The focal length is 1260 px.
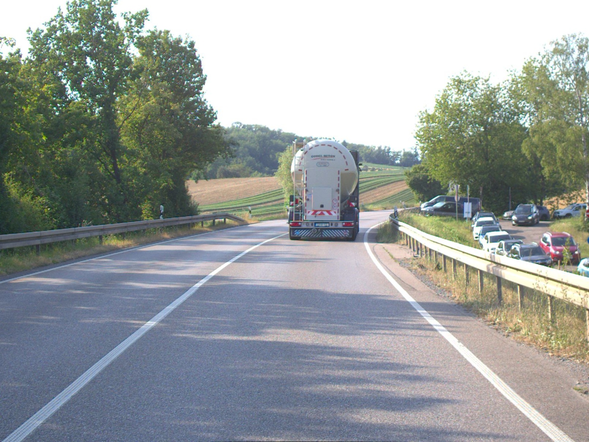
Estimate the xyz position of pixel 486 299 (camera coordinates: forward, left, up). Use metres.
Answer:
(19.34, -2.94, -1.19)

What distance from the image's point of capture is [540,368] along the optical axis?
12343 millimetres

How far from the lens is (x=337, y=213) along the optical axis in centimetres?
4602

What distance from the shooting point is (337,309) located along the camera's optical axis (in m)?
19.0

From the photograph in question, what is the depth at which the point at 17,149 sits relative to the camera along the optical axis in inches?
1507

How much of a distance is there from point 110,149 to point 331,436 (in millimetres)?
51741

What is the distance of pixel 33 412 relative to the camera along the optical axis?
944cm

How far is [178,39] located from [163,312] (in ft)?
171

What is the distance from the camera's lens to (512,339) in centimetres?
1500

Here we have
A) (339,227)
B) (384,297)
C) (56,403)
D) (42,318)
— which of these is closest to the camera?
(56,403)

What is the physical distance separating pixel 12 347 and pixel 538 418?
6.43 m

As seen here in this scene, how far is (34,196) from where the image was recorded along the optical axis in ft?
149

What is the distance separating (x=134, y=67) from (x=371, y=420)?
51.5 meters

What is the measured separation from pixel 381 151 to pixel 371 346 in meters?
32.4

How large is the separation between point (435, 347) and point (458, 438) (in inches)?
213

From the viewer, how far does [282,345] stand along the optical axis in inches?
556

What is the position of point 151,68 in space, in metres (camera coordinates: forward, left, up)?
(62.69, 7.13, 7.53)

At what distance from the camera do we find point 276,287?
23.5 meters

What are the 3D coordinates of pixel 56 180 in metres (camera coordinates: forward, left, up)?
(47.07, 8.89, 1.51)

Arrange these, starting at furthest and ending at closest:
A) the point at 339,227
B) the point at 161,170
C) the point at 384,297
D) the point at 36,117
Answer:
1. the point at 161,170
2. the point at 339,227
3. the point at 36,117
4. the point at 384,297

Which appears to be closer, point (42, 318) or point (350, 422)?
point (350, 422)

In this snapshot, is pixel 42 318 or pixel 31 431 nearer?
pixel 31 431

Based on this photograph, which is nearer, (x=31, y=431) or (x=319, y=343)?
(x=31, y=431)
